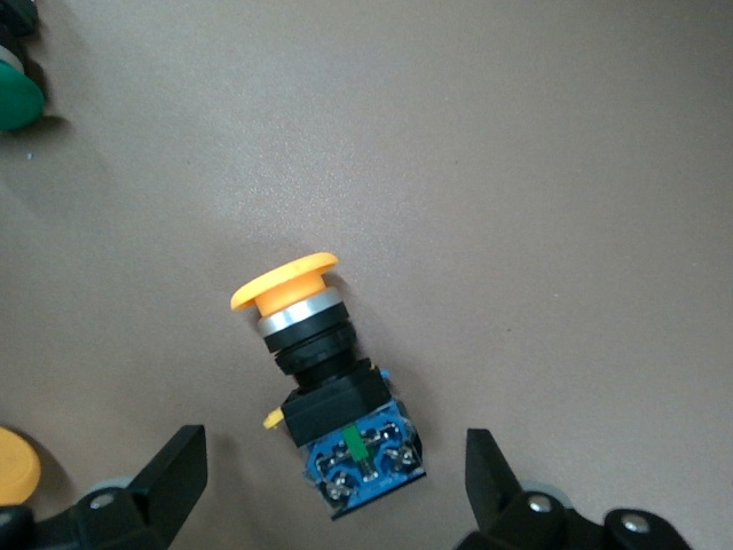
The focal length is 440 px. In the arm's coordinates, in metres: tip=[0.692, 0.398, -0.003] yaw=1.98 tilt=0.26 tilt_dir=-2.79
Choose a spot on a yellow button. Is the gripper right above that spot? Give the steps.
Yellow button: at (18, 458)
Going straight down, the gripper lands at: (340, 438)
Error right in the image ≈ -0.106 m
Error up in the image ≈ -0.002 m
Image right, in the arm's axes = (cos(yaw), sin(yaw)) = (cos(1.98), sin(1.98)) = (-0.398, 0.917)
Image up, in the arm's axes = (-sin(yaw), cos(yaw)) = (-0.917, -0.398)
Move = error right × image right + error up × image up = -0.106 × (-0.398, 0.917) + (-0.002) × (-0.917, -0.398) = (0.044, -0.096) m
New position = tip + move = (0.692, 0.398) + (0.044, -0.096) = (0.736, 0.302) m
Distance to move = √(0.044² + (-0.096)²) = 0.106 m
Lined up (within 0.02 m)? 0.106 ≥ 0.02, so no
